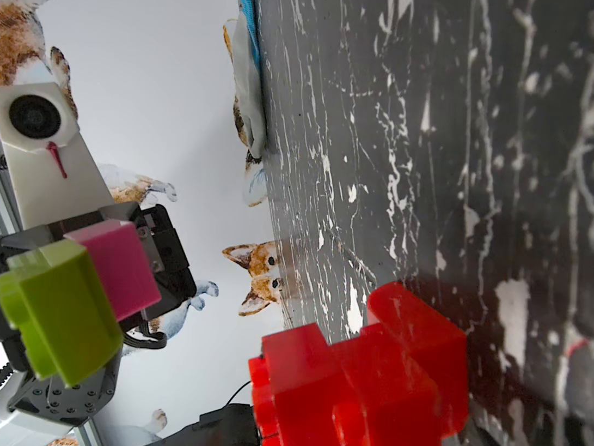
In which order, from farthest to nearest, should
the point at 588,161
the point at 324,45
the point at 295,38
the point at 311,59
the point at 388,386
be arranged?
the point at 295,38
the point at 311,59
the point at 324,45
the point at 388,386
the point at 588,161

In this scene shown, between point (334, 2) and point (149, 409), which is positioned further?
point (149, 409)

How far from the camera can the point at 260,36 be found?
0.41 metres

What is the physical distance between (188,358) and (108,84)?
0.48m

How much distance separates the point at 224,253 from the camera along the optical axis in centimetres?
73.0

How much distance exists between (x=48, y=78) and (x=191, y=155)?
0.725 feet

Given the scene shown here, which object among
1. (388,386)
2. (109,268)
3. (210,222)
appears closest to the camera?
(388,386)

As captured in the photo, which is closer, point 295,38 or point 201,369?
point 295,38

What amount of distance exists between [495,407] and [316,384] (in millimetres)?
49

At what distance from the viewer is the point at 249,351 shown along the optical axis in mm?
789

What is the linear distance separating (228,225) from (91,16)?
0.36 m

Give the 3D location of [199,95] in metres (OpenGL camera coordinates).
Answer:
(-0.159, 0.199, -0.656)

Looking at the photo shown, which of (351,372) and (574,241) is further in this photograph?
(351,372)

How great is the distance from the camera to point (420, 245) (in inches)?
4.76

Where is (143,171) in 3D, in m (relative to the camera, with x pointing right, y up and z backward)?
(-0.255, 0.080, -0.669)

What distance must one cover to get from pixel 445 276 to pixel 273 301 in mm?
688

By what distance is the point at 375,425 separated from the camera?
8.2cm

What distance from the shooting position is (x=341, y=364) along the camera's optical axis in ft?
0.33

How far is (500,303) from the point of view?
0.08 metres

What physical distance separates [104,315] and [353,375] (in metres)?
0.09

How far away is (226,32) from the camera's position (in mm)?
640

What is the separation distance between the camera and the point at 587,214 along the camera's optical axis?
5.7 cm

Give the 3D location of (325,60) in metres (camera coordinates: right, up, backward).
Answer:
(0.016, 0.078, -0.194)
